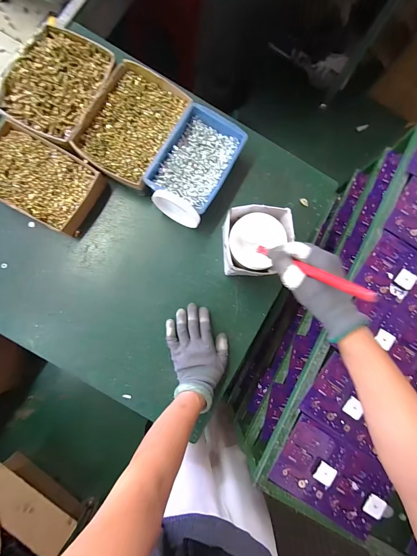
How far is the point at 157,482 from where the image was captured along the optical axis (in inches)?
11.31

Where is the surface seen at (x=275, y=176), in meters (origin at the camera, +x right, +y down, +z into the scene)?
(0.152, -0.230, 0.587)

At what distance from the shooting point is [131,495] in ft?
0.84

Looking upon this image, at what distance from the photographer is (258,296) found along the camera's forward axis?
21.91 inches

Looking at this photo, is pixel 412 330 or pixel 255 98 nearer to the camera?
pixel 412 330

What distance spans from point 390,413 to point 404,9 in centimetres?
161.2

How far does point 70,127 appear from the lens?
0.52m

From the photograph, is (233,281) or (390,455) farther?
(233,281)

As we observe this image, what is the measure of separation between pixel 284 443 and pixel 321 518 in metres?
0.14

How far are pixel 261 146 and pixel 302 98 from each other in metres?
1.14

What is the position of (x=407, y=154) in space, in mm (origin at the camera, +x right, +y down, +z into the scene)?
(431, -268, 561)

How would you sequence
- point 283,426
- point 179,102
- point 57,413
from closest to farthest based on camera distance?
point 283,426 → point 179,102 → point 57,413

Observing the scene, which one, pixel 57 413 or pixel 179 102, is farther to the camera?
pixel 57 413

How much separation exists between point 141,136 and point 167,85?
121 mm

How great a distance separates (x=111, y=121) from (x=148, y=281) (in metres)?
0.34

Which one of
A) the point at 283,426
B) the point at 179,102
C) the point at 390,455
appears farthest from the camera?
the point at 179,102

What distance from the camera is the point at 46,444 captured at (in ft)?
4.44

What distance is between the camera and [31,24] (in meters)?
0.65

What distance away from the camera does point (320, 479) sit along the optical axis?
0.46 m

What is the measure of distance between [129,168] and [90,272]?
0.23m

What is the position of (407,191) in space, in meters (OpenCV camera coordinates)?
(0.410, -0.178, 0.535)

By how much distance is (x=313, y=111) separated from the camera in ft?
4.74

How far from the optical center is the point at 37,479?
3.649 ft
